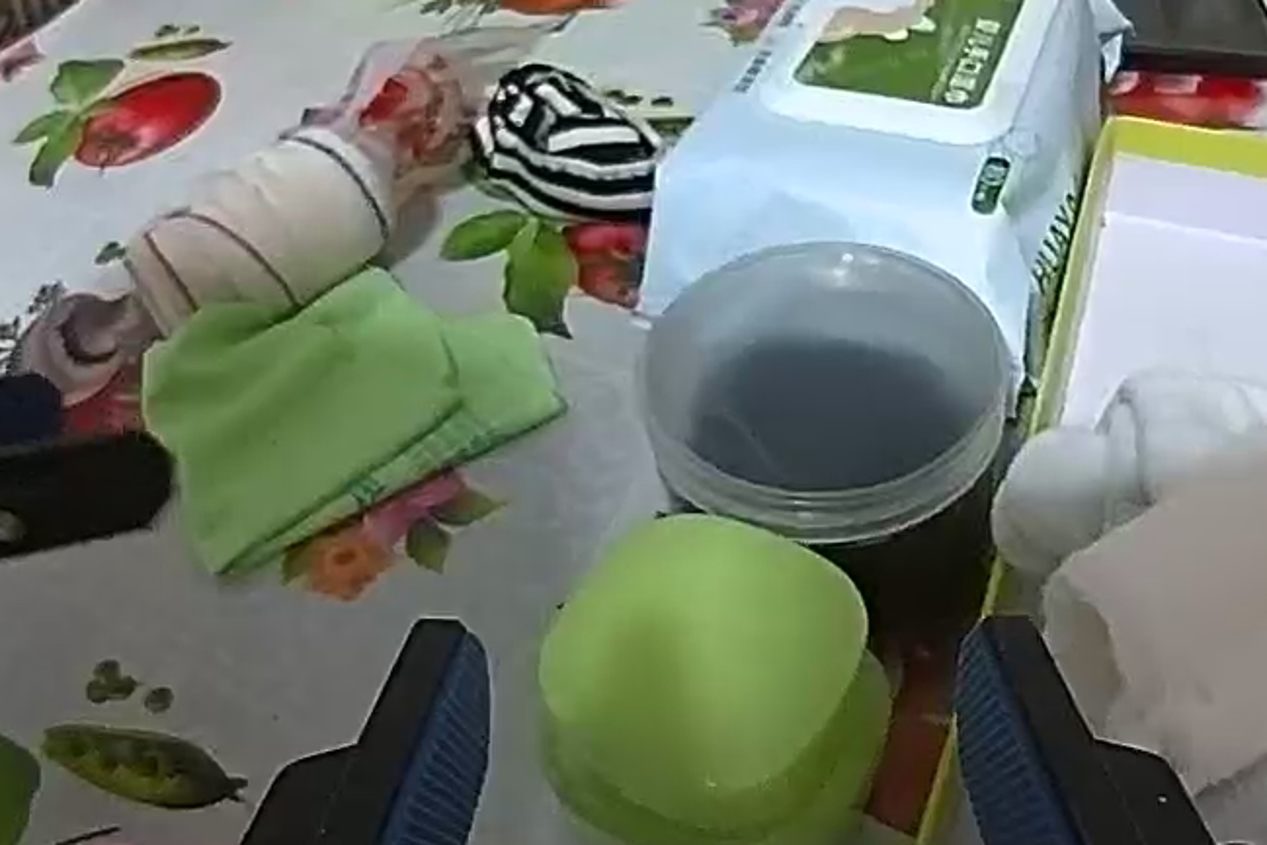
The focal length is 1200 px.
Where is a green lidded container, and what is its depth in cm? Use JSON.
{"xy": [719, 711], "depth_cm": 17.3}
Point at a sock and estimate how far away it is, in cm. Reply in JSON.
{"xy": [563, 155], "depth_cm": 35.0}
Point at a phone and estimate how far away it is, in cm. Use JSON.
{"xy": [1187, 18], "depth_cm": 40.8}
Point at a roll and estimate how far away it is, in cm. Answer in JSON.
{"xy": [260, 213], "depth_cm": 31.3}
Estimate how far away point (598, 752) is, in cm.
17.1
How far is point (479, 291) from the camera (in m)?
0.343
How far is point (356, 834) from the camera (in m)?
0.084
